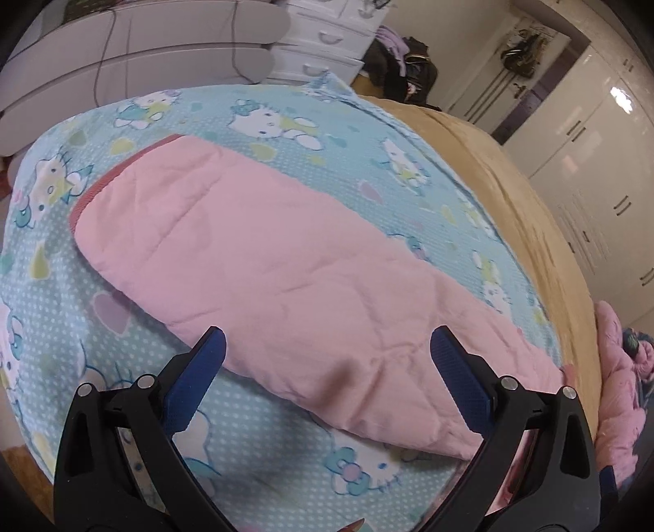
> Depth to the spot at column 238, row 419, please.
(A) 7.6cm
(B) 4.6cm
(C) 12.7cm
(C)
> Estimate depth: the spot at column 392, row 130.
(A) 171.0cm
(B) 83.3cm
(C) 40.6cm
(C)
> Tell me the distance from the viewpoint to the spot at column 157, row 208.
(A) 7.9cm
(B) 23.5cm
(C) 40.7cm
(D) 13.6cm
(D)
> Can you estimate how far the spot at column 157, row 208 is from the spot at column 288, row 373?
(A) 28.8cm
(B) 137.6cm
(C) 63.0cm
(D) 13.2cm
(D)
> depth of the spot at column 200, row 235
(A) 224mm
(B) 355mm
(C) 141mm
(C)
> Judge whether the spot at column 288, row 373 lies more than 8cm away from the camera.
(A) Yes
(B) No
(A)
